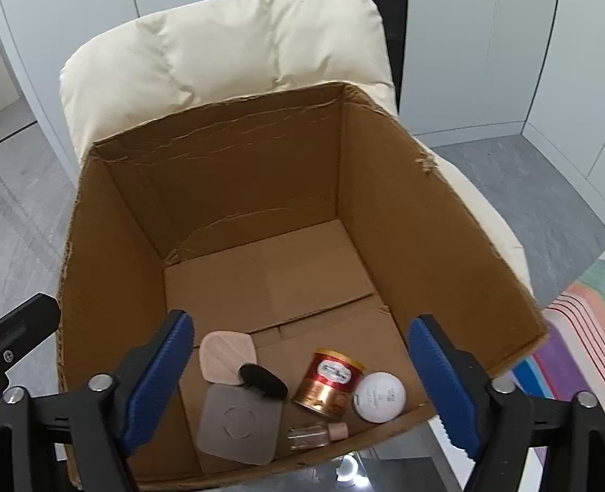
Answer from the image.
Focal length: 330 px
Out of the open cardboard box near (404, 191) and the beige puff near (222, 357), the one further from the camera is the beige puff.
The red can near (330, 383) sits 296mm from the camera.
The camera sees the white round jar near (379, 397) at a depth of 316mm.
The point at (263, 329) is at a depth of 385mm.
